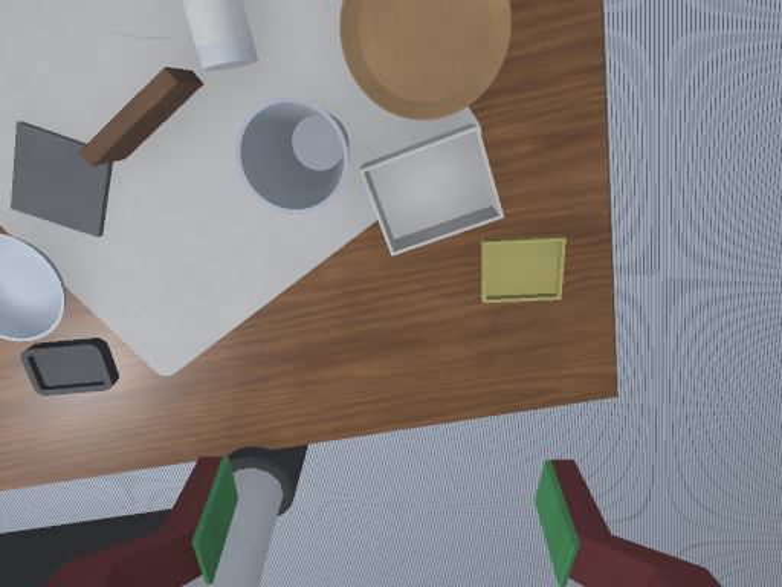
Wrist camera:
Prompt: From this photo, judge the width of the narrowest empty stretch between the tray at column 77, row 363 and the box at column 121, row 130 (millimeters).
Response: 187 millimetres

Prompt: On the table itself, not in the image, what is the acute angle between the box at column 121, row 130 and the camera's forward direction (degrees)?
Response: 49 deg

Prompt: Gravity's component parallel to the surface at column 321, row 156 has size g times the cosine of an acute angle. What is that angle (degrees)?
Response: 90 deg

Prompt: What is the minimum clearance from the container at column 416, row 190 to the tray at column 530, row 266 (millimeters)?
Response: 24 millimetres

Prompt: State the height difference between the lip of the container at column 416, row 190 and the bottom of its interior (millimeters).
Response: 40 millimetres

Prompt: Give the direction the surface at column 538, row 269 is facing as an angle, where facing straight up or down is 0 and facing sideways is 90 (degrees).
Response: 0 deg

